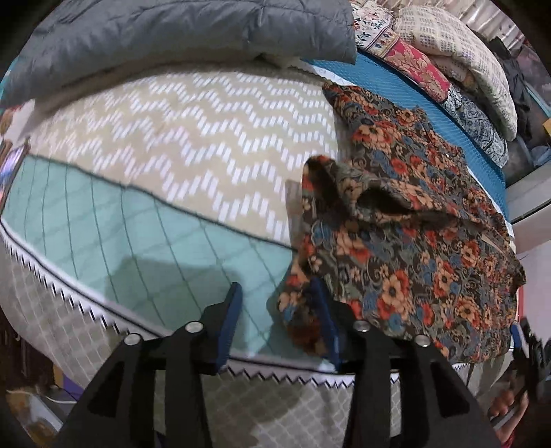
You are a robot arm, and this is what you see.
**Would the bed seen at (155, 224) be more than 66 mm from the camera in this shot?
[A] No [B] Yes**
[B] Yes

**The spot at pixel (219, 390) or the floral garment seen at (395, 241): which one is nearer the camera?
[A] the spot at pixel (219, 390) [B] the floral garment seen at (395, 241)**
[A] the spot at pixel (219, 390)

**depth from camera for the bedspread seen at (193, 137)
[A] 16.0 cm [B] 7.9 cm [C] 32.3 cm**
[A] 16.0 cm

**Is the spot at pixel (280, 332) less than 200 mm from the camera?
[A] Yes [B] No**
[A] Yes

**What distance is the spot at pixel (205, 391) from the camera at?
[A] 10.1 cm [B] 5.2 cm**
[A] 10.1 cm

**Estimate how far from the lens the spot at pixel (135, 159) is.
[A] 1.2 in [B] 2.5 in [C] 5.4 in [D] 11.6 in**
[C] 5.4 in

